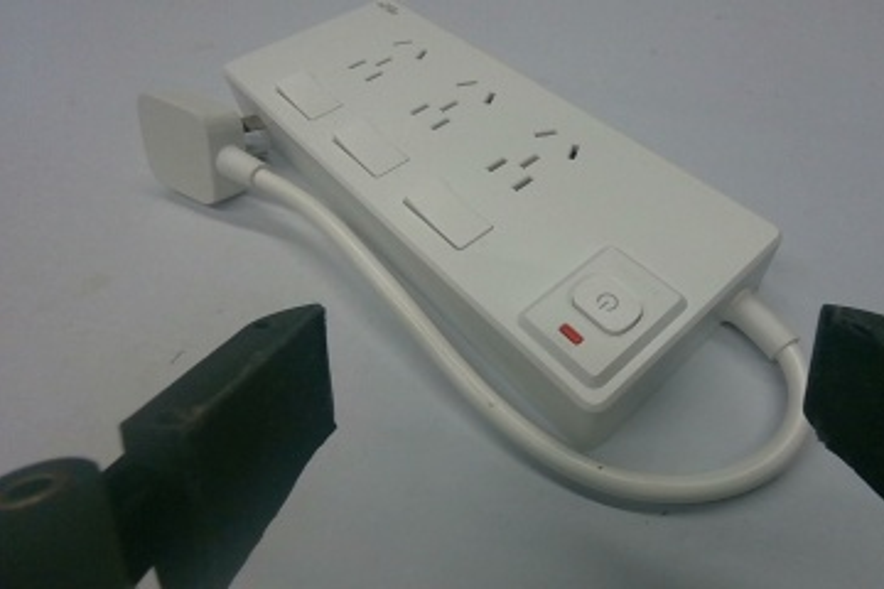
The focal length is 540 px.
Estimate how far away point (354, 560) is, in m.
0.132
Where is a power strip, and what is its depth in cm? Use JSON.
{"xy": [578, 254], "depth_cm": 15.7}
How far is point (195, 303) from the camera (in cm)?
18.0
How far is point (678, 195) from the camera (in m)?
0.170
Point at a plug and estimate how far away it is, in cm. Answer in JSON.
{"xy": [190, 126], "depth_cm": 18.6}
